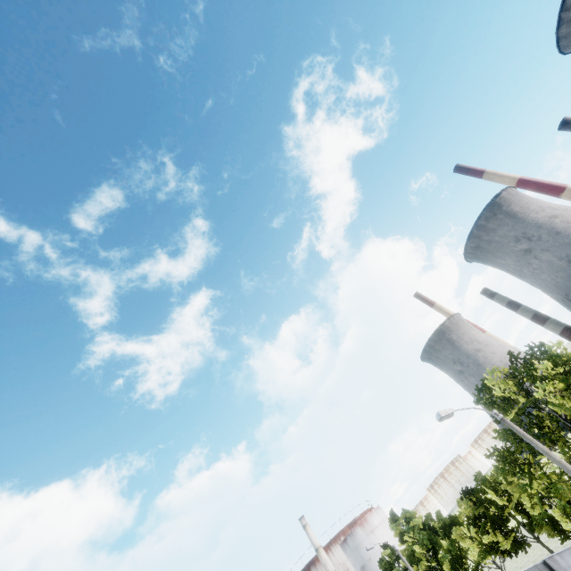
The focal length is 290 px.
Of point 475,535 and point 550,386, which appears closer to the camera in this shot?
point 550,386

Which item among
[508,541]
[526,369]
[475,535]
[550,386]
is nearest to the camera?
[550,386]

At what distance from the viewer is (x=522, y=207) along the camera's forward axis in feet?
255

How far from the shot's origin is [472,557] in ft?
80.0

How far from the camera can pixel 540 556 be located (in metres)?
30.5

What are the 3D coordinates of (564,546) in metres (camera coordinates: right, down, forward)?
(26.82, 25.11, 27.47)

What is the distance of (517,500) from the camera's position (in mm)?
23500

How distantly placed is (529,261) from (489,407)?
258 feet

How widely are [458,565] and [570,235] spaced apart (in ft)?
256

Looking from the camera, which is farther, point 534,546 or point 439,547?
point 534,546

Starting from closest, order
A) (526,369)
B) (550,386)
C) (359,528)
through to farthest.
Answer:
(550,386) → (526,369) → (359,528)

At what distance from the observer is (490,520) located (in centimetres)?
2183

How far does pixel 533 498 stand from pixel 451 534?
10.4 meters

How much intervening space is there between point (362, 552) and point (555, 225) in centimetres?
8966

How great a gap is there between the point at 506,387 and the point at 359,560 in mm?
71244

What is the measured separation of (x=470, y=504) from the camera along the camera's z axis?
2434 centimetres

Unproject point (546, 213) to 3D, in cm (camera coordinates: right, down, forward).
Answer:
(6770, -1863, 7406)

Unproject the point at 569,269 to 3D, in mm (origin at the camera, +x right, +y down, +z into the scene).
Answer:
(67743, -3722, 68062)

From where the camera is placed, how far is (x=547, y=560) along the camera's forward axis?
49.8 ft

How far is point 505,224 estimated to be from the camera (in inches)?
3098

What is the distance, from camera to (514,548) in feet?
70.7

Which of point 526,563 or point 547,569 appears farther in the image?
point 526,563

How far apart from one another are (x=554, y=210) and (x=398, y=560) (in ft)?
282
